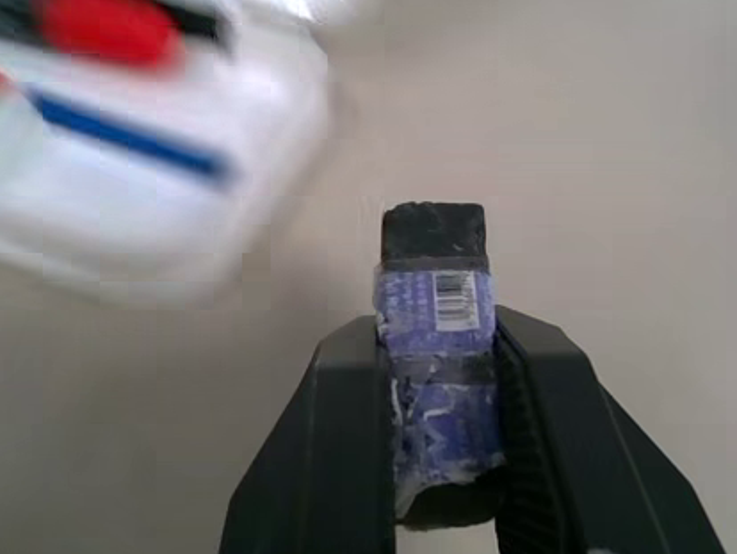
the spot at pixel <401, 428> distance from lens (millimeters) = 80
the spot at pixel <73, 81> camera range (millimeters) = 183
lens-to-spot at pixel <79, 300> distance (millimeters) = 144
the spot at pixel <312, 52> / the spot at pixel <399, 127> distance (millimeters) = 38
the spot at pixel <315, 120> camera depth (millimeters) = 185
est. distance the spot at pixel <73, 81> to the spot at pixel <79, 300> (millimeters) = 70
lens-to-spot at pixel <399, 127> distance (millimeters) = 185
